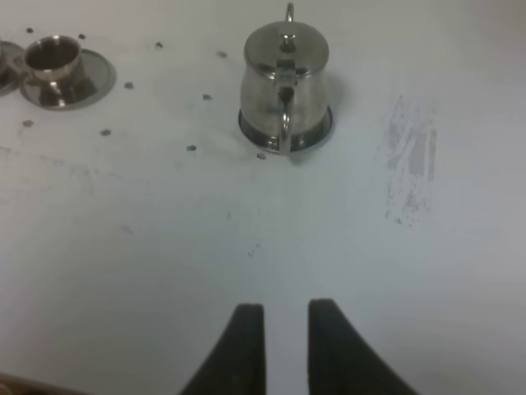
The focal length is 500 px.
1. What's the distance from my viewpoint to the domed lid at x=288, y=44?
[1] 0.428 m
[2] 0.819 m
[1]
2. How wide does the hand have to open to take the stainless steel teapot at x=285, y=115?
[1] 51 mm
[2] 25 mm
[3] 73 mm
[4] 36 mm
[3]
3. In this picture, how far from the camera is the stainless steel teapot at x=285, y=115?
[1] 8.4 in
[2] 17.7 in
[2]
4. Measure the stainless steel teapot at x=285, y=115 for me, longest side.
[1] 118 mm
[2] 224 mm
[1]
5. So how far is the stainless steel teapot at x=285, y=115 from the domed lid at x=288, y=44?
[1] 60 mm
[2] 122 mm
[1]
